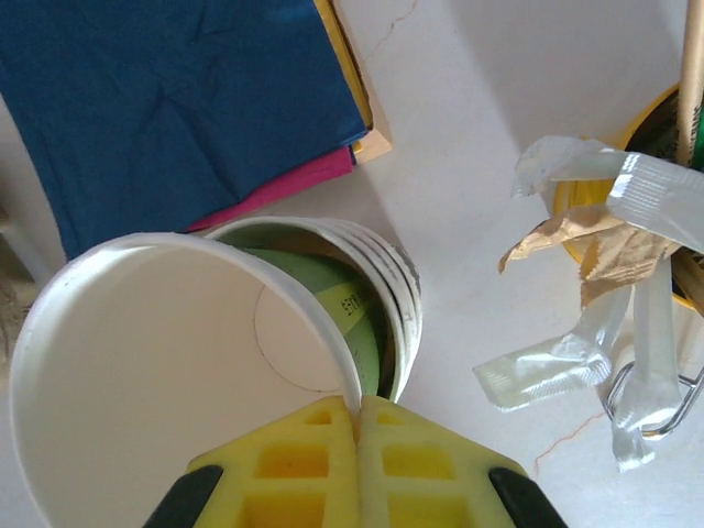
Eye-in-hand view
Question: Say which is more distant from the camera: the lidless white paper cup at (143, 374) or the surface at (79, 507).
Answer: That would be the lidless white paper cup at (143, 374).

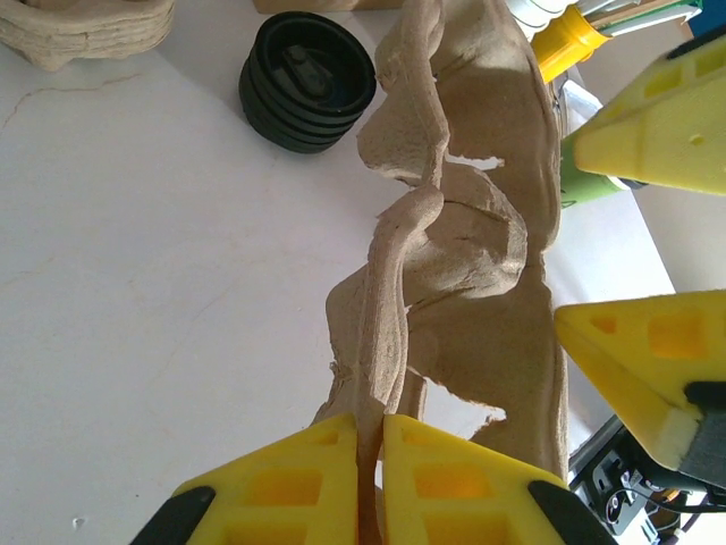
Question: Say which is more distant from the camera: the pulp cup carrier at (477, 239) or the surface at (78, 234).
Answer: That would be the surface at (78, 234).

